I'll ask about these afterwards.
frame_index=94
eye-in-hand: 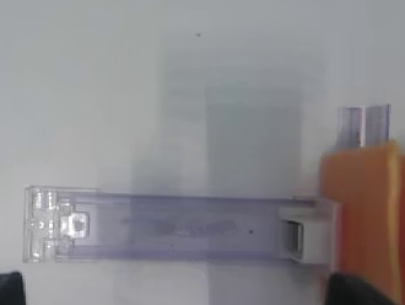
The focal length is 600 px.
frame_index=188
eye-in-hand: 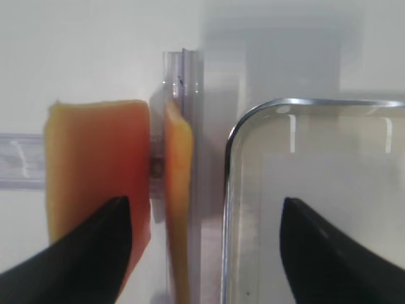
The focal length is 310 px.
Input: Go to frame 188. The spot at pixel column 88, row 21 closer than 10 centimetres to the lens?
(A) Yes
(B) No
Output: B
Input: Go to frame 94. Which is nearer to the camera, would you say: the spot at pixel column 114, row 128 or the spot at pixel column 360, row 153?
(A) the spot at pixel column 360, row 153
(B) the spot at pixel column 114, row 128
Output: A
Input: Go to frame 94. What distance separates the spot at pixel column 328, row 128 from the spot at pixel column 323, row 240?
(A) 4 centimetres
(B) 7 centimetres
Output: B
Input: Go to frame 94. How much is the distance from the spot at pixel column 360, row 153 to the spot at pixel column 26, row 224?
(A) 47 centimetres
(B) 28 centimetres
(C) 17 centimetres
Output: C
